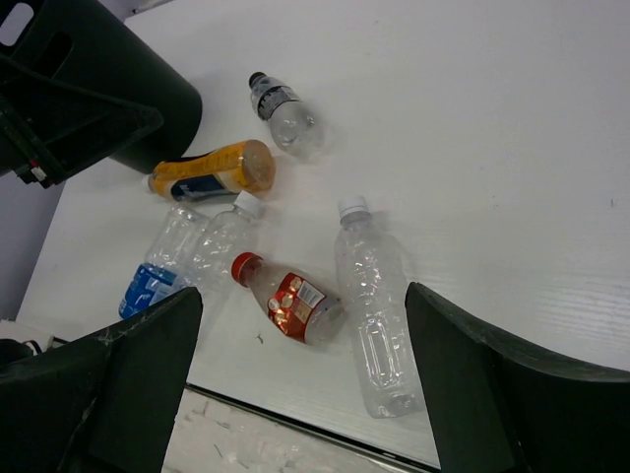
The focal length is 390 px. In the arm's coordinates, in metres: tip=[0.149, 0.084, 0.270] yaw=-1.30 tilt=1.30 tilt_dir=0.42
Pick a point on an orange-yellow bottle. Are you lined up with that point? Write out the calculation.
Orange-yellow bottle: at (234, 168)
Spot straight below the gripper: (444, 351)
Offset right in the image ≈ -0.203 m
Offset up in the image ≈ 0.219 m
Image right, in the arm's axes = (cos(yaw), sin(yaw)) = (cos(-1.30), sin(-1.30)) = (0.267, -0.964)
Image up, in the arm's axes = (-sin(yaw), cos(yaw)) = (0.964, 0.267)
Move = offset right × image right + offset up × image up = -0.203 × (0.267, -0.964) + 0.219 × (0.964, 0.267) = (0.157, 0.254) m
Target = tip + move = (0.149, 0.084) + (0.157, 0.254) = (0.306, 0.338) m
Distance to move = √(0.157² + 0.254²) = 0.299 m
Lined up (within 0.02 m)? 0.299 ≥ 0.02, so no
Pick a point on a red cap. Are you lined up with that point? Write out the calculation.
Red cap: at (248, 258)
Spot straight below the gripper: (444, 351)
Offset right in the image ≈ -0.201 m
Offset up in the image ≈ 0.114 m
Image right, in the arm's axes = (cos(yaw), sin(yaw)) = (cos(-1.30), sin(-1.30)) = (0.267, -0.964)
Image up, in the arm's axes = (-sin(yaw), cos(yaw)) = (0.964, 0.267)
Move = offset right × image right + offset up × image up = -0.201 × (0.267, -0.964) + 0.114 × (0.964, 0.267) = (0.056, 0.224) m
Target = tip + move = (0.149, 0.084) + (0.056, 0.224) = (0.205, 0.308) m
Distance to move = √(0.056² + 0.224²) = 0.231 m
Lined up (within 0.02 m)? 0.231 ≥ 0.02, so no
